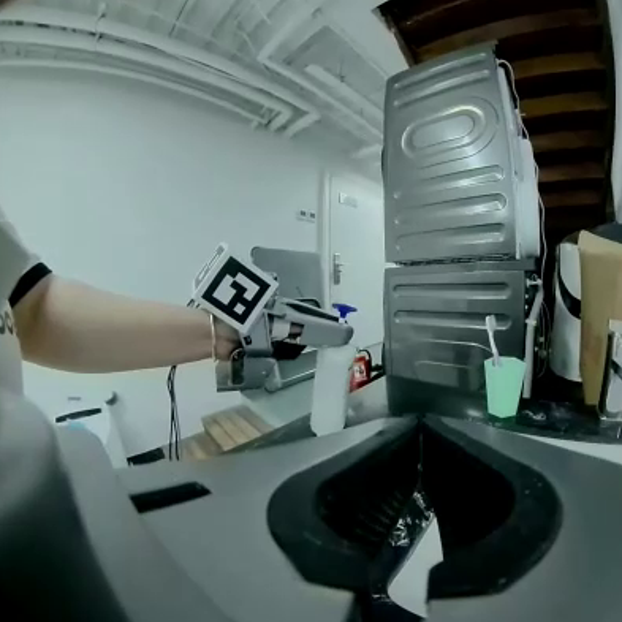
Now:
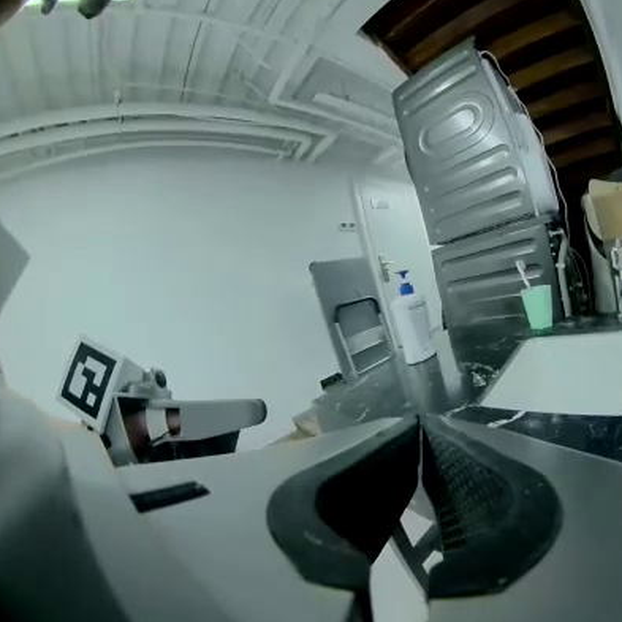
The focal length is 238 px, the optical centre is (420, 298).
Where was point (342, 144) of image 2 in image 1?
[325, 128]
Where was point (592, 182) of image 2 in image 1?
[585, 234]
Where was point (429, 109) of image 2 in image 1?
[423, 106]
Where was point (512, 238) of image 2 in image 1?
[482, 277]
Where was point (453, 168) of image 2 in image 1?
[433, 179]
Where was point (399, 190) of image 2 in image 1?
[372, 191]
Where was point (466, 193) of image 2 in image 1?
[440, 212]
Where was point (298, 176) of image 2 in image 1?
[269, 149]
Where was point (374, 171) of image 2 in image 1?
[350, 165]
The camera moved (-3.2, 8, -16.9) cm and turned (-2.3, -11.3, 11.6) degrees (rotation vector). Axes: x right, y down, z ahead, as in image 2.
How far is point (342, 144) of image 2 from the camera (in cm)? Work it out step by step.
Match in image 1: (325, 128)
Lens distortion: too large to triangulate
Estimated depth ~ 237.7 cm
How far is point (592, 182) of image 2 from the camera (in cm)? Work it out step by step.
Match in image 1: (585, 234)
Lens distortion: too large to triangulate
Estimated depth ~ 78.0 cm
